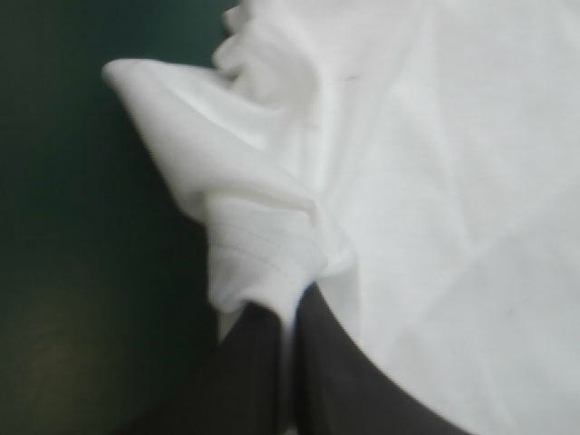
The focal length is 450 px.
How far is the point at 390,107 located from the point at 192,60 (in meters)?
0.099

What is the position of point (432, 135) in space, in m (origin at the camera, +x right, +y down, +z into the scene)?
(0.070, -0.028, 0.214)

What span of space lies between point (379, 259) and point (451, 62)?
0.109m

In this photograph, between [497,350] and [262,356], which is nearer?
[262,356]

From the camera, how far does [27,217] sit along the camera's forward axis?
0.208 metres

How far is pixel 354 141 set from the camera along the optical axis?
0.205 metres

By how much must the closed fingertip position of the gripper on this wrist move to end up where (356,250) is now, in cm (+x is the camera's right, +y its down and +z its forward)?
(2.9, -0.7, 7.5)

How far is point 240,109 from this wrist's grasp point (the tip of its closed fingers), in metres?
0.103

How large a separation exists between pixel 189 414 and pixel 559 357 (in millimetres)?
195

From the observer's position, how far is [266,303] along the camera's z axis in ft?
0.331

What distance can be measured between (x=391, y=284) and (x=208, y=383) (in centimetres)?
13.7

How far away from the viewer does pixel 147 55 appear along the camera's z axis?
222 mm

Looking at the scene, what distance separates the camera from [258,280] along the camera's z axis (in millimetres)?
109

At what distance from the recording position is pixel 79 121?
21.5 centimetres

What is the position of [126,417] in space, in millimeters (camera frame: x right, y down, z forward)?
(-69, 97, 197)

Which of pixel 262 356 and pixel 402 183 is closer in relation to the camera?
pixel 262 356

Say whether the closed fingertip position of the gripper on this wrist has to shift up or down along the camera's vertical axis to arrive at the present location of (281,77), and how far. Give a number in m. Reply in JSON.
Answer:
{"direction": "up", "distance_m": 0.085}

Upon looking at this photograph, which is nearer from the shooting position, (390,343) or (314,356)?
(314,356)

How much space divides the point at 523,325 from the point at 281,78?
0.507 ft

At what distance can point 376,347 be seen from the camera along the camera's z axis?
0.619 ft

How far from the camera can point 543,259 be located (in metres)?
0.208

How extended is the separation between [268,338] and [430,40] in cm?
19.1

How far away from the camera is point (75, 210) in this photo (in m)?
0.209

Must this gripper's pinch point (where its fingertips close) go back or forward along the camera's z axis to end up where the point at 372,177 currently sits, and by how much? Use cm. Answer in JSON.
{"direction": "forward", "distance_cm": 8.6}

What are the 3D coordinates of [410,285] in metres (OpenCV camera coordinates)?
(0.054, 0.040, 0.197)
